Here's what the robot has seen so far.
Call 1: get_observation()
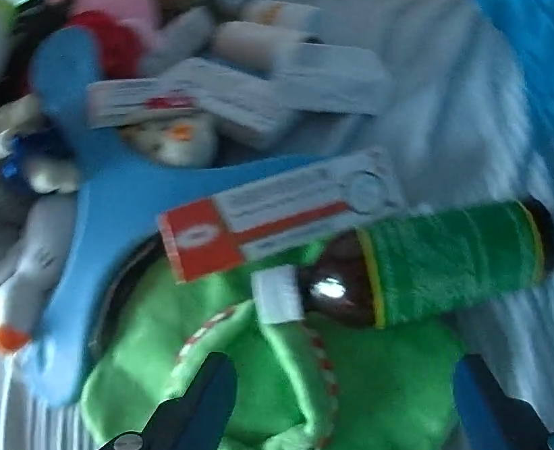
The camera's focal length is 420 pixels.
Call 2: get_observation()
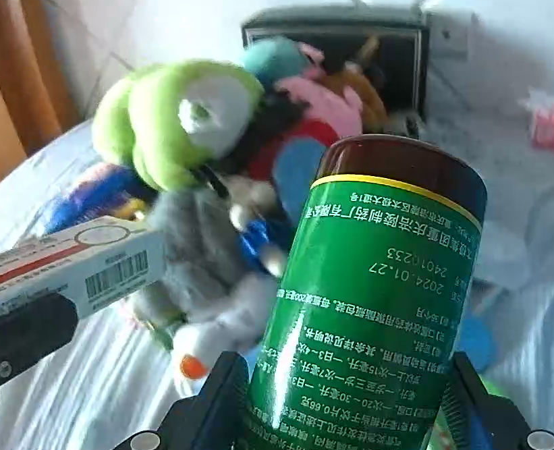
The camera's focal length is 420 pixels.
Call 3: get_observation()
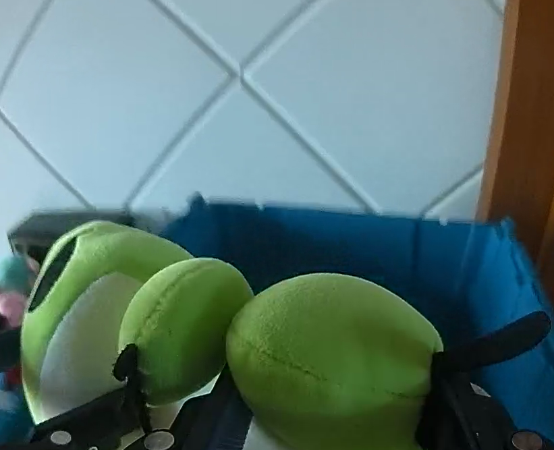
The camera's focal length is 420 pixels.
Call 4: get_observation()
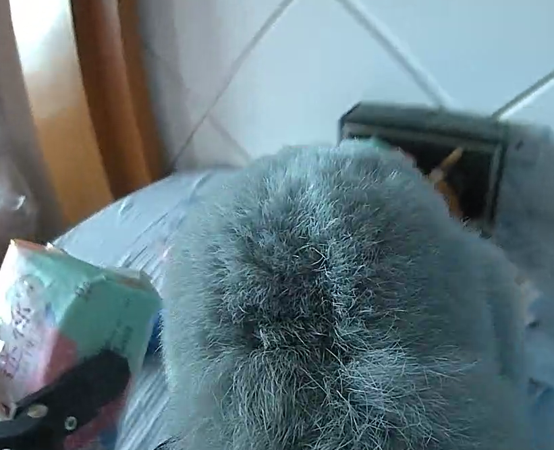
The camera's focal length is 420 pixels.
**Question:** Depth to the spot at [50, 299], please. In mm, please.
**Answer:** 153 mm

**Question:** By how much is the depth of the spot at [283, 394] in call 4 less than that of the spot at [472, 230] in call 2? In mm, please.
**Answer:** 36 mm

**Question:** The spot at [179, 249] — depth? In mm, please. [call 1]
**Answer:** 213 mm

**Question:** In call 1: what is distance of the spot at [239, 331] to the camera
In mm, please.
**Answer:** 199 mm

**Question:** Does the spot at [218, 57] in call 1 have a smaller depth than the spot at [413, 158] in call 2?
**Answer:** no

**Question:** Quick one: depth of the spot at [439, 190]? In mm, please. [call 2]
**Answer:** 97 mm

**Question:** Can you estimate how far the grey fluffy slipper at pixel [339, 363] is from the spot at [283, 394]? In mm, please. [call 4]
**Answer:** 11 mm

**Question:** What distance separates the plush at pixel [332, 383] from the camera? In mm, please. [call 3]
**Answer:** 89 mm

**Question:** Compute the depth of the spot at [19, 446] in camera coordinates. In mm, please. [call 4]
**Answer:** 111 mm

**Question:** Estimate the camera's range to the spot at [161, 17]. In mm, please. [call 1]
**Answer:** 343 mm

